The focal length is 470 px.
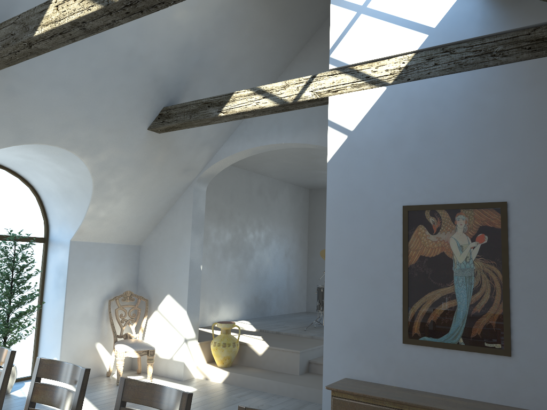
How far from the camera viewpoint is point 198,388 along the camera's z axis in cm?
599

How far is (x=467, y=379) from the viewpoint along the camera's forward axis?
3.30m

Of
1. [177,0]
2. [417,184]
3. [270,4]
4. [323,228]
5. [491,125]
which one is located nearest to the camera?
[177,0]

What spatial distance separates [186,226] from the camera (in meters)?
6.68

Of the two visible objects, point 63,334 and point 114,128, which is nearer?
point 114,128

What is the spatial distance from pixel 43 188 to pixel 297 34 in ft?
12.5

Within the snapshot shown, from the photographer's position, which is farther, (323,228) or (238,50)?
(323,228)

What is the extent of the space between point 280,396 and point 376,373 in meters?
2.45

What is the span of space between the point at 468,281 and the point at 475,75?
1.52 m

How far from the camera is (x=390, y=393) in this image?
3.35 metres

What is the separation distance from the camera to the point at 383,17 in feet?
13.1

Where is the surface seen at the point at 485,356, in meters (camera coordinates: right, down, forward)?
(1.46, 1.04, 3.26)

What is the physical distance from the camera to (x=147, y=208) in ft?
21.6

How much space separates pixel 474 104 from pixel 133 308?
5.24 meters

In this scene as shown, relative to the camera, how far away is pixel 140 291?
702 centimetres

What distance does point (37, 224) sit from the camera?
6.35 metres

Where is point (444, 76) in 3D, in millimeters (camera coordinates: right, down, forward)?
(1320, -994, 3652)

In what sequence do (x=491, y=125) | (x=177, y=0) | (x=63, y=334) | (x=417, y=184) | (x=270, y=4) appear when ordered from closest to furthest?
(x=177, y=0) → (x=491, y=125) → (x=417, y=184) → (x=270, y=4) → (x=63, y=334)

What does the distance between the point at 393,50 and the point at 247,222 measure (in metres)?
5.95

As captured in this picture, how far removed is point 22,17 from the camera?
3393 mm

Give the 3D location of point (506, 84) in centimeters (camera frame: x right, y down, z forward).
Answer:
(167, -86, 340)

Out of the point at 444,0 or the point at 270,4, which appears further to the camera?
the point at 270,4

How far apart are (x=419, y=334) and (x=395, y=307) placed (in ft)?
0.85
